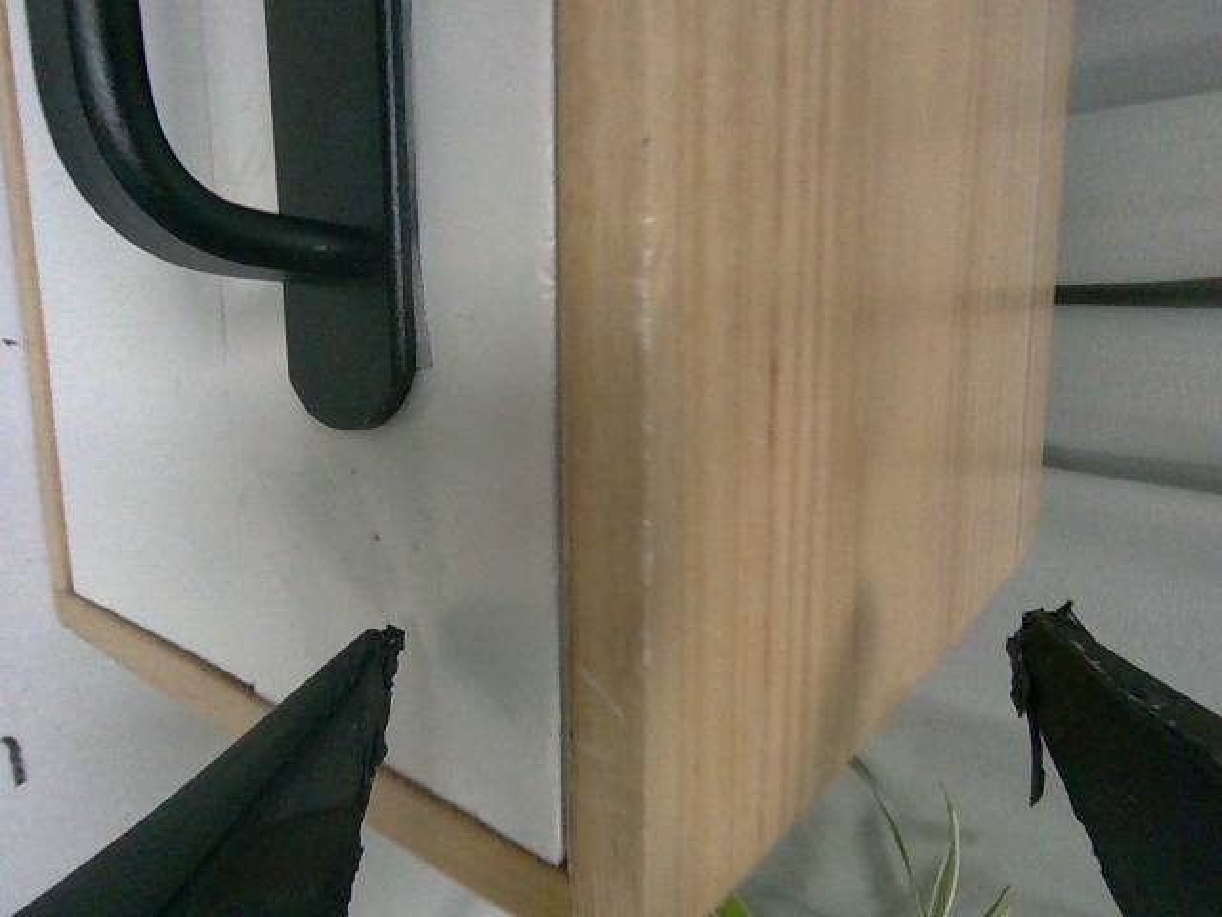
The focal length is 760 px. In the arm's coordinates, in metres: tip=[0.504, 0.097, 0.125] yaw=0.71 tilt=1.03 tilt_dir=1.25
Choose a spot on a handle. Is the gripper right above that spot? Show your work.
Handle: pixel (340, 243)
Where the gripper would land: (671, 638)
Offset right in the image ≈ -0.027 m
Offset up in the image ≈ 0.050 m
Image right, in the arm's axes = (cos(yaw), sin(yaw)) = (cos(0.71), sin(0.71)) = (0.758, 0.652)
Image up, in the arm's axes = (-sin(yaw), cos(yaw)) = (-0.652, 0.758)
Move = offset right × image right + offset up × image up = -0.027 × (0.758, 0.652) + 0.050 × (-0.652, 0.758) = (-0.053, 0.020) m
Goal = tip + move = (0.504, 0.097) + (-0.053, 0.020) = (0.451, 0.117) m
Length of the move = √((-0.053)² + 0.020²) = 0.057 m
Lined up (within 0.02 m)? 0.057 ≥ 0.02, so no
